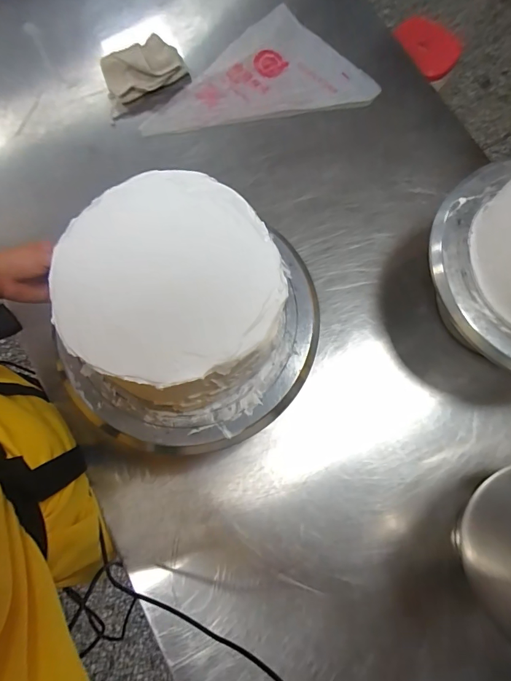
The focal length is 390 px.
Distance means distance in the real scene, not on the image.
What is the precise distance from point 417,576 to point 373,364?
0.965ft

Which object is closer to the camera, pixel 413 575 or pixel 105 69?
pixel 413 575

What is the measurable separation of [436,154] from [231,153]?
34.0cm

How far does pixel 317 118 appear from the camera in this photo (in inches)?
26.99

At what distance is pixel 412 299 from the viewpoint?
1.960 feet

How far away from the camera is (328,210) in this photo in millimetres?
644

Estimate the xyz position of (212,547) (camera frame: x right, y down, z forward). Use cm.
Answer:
(-5.7, 27.5, 50.5)

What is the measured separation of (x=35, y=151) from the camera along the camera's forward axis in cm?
68.7

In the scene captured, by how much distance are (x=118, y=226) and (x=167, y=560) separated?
1.344ft

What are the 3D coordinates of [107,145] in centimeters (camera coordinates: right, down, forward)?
(-24.3, -31.9, 67.7)

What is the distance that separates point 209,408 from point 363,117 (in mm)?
580

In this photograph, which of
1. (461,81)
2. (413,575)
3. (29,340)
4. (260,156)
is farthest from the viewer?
(461,81)

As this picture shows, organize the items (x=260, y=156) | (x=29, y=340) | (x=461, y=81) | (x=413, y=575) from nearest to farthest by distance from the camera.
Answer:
1. (x=413, y=575)
2. (x=29, y=340)
3. (x=260, y=156)
4. (x=461, y=81)

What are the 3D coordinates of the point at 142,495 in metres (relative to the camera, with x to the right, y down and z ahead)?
(-0.151, 0.210, 0.523)

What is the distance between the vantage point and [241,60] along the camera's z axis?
70.8 centimetres

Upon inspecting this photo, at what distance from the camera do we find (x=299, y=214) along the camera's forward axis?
2.115ft

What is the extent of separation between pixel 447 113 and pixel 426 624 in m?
0.784

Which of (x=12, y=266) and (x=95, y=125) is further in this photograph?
(x=95, y=125)

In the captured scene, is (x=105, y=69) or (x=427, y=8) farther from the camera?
(x=427, y=8)

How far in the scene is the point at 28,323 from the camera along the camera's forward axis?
57.2cm

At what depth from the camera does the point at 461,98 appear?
164.8 cm

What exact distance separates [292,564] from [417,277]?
45.5cm

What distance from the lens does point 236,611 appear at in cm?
48.2
